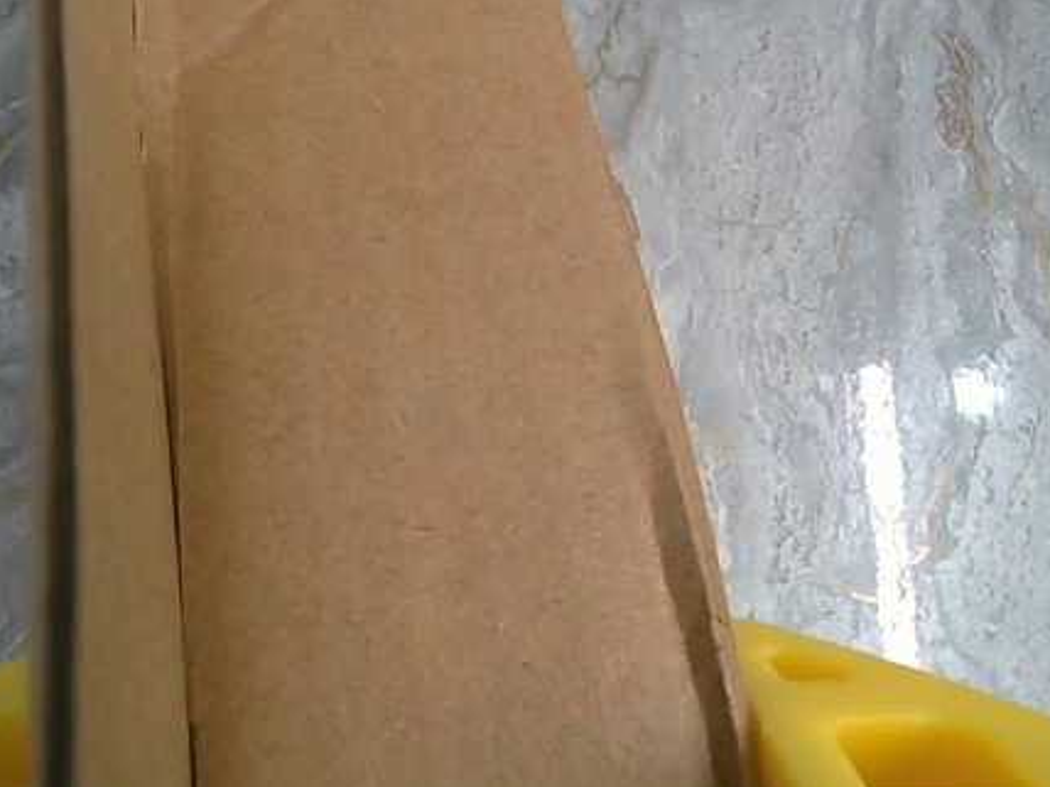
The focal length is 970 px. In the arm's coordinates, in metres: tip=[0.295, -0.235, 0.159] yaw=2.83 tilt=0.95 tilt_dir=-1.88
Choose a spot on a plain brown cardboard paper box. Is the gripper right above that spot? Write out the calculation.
Plain brown cardboard paper box: at (386, 633)
Going straight down, the gripper lands at: (469, 672)
Gap right in the image ≈ -0.006 m
Gap up in the image ≈ 0.000 m
Image right, in the arm's axes = (cos(yaw), sin(yaw)) = (cos(2.83), sin(2.83)) = (-0.952, 0.307)
Image up, in the arm's axes = (-sin(yaw), cos(yaw)) = (-0.307, -0.952)
Move = gap right × image right + gap up × image up = -0.006 × (-0.952, 0.307) + 0.000 × (-0.307, -0.952) = (0.006, -0.002) m
Target = tip + move = (0.295, -0.235) + (0.006, -0.002) = (0.301, -0.237) m
Length of the move = √(0.006² + (-0.002)²) = 0.006 m
Lined up (within 0.02 m)? 0.006 < 0.02, so yes
